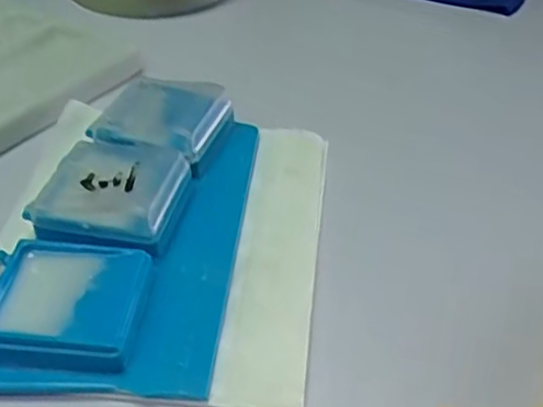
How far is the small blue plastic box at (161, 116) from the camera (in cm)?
25.7
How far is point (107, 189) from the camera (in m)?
0.21
